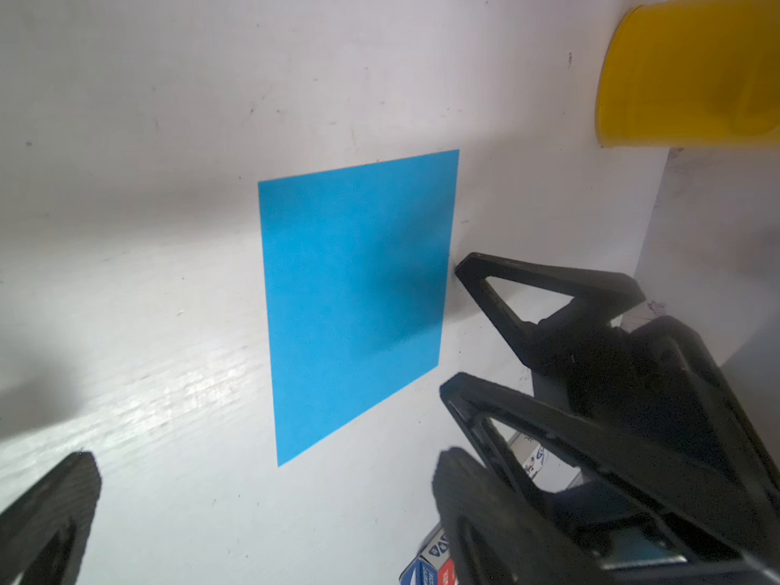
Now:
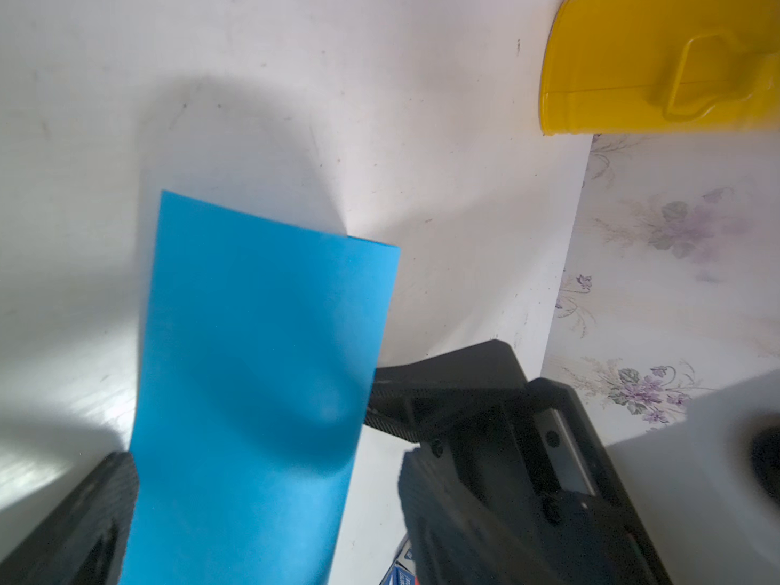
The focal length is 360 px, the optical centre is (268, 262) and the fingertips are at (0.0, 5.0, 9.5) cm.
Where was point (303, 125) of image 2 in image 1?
[346, 129]
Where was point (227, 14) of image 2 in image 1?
[289, 41]
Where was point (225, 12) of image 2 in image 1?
[286, 42]
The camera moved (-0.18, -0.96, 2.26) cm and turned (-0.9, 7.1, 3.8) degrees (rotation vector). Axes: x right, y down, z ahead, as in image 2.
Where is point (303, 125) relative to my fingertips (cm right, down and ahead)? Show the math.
In image 1: (346, 129)
Lens distortion: small
Corrected for the turn = (346, 129) rotated by (0.9, -7.1, -3.8) degrees = (292, 122)
Parallax in x = 292 - 303 = -11 px
Pixels from centre = 292 - 268 = 24 px
Depth = (focal length * move right - pixels from centre * move ahead) / parallax = (360 * (-0.18) - 24 * 2.26) / (-11) = (-64.8 - 54.24) / (-11) = -119.04 / (-11) = 10.8 cm
Right of the camera ~ 1.0 cm
Down from the camera ~ -3.9 cm
Offset = (right, down, depth) - fingertips = (1.0, -3.9, 10.8) - (0.0, 5.0, 9.5) = (1.0, -8.9, 1.3) cm
Would closing now pinch that exact spot? no
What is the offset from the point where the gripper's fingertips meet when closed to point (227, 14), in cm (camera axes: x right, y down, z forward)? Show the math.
In image 1: (289, 41)
Lens distortion: small, but non-square pixels can throw off triangulation
Estimated depth ~ 8.2 cm
Right of the camera ~ -0.9 cm
Down from the camera ~ -5.3 cm
Offset = (right, down, depth) - fingertips = (-0.9, -5.3, 8.2) - (0.0, 5.0, 9.5) = (-0.9, -10.3, -1.3) cm
Would closing now pinch that exact spot? no
